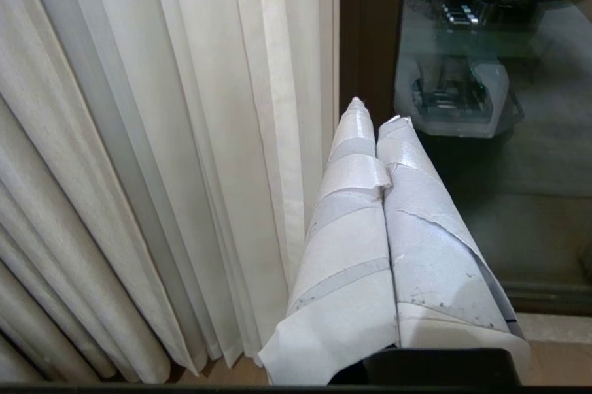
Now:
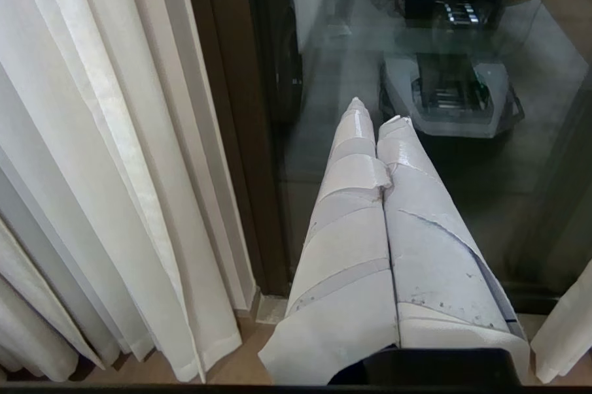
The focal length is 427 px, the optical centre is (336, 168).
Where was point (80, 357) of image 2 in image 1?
[171, 363]
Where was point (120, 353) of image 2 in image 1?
[208, 359]
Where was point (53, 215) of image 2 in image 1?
[186, 222]
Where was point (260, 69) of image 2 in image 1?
[393, 74]
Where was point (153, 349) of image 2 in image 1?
[241, 355]
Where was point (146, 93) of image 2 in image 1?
[310, 99]
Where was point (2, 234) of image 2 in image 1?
[134, 241]
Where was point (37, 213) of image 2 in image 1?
[169, 220]
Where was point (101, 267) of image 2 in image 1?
[216, 273]
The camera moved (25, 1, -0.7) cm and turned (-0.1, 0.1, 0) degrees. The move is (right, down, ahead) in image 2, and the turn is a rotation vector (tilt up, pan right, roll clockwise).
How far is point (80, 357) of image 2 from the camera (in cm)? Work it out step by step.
Same point in image 1: (171, 363)
Lens distortion: small
Without the rotation = (171, 363) rotated by (0.1, -0.1, 0) degrees = (170, 362)
Shift in x = 170 - 80 = 90 px
Pixels from centre = 170 - 336 = -166 px
Depth = (focal length * move right - pixels from centre * move ahead) / shift = (427 * 25 - (-166) * (-0.7)) / 90 = (10675 - 116.2) / 90 = 10558.8 / 90 = 117.3 cm
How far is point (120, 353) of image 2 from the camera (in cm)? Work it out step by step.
Same point in image 1: (208, 359)
Lens distortion: small
Without the rotation = (208, 359) rotated by (0.1, -0.1, 0) degrees = (207, 358)
Shift in x = 207 - 120 = 87 px
Pixels from centre = 207 - 336 = -129 px
Depth = (focal length * move right - pixels from centre * move ahead) / shift = (427 * 25 - (-129) * (-0.7)) / 87 = (10675 - 90.3) / 87 = 10584.7 / 87 = 121.7 cm
